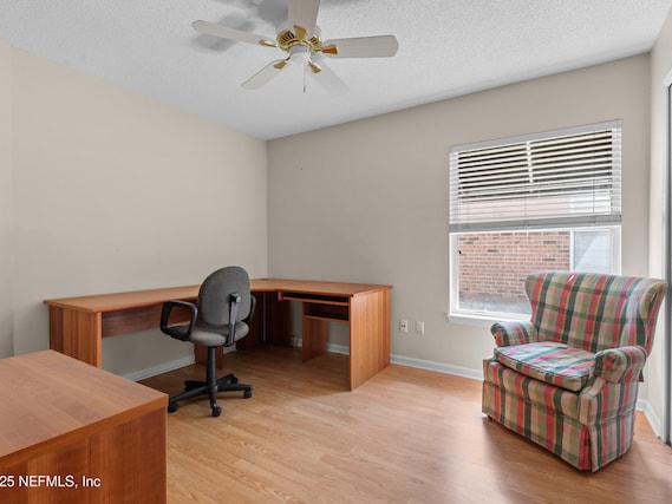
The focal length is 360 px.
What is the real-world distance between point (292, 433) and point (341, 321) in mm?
1041

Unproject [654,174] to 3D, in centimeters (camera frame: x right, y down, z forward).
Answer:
(207, -51, 223)

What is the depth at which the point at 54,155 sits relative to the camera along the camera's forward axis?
8.69 ft

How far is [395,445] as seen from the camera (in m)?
2.05

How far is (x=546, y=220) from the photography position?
8.95ft

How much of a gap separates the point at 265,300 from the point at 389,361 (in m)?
1.62

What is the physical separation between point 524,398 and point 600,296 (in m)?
0.84

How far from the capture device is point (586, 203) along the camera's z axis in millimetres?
2578

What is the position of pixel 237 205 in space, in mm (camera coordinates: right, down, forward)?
(-1089, -516, 4025)

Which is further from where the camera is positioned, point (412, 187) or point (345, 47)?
point (412, 187)

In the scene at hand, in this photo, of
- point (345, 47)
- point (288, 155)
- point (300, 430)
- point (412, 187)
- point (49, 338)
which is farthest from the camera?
point (288, 155)

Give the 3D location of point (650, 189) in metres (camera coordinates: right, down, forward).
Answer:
(2.14, -0.43, 2.33)

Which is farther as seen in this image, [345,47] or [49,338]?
[49,338]

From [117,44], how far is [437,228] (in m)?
2.72

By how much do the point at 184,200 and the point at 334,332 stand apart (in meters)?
2.02

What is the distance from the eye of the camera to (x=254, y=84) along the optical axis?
235cm

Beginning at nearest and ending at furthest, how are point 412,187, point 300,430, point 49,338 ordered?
point 300,430 → point 49,338 → point 412,187

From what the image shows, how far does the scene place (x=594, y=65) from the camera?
8.23 feet

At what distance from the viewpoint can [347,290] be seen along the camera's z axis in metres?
3.08

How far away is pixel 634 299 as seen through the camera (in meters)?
2.03

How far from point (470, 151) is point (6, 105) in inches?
133

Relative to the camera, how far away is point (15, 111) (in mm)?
2458

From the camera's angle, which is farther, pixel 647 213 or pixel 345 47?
pixel 647 213
